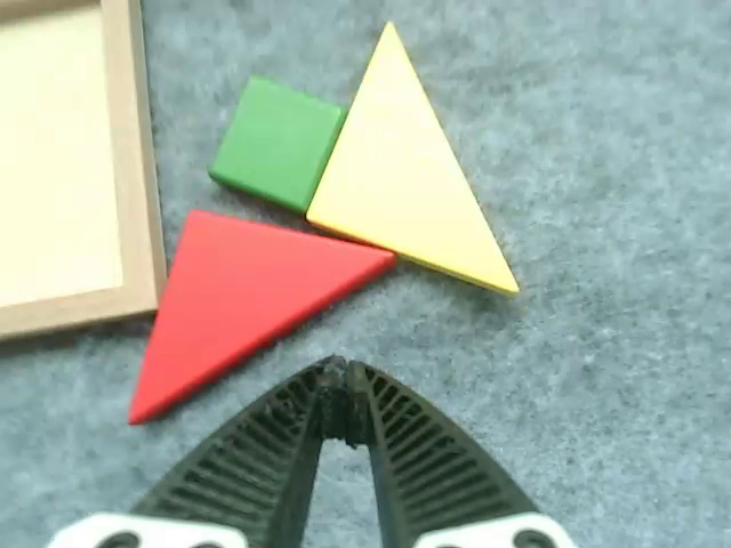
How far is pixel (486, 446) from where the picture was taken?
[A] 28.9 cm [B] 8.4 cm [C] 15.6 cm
[C]
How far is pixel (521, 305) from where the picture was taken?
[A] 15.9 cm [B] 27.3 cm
[A]
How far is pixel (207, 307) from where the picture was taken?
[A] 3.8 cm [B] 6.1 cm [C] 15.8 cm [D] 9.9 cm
[C]
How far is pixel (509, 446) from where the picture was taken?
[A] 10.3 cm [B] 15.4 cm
[B]
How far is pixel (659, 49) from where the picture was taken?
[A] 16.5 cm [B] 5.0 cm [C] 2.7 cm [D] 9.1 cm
[A]
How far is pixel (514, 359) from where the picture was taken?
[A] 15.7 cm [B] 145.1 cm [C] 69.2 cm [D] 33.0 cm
[A]
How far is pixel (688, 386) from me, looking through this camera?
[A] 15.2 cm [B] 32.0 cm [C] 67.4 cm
[A]
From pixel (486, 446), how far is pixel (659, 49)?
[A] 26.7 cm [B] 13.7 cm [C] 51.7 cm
[B]
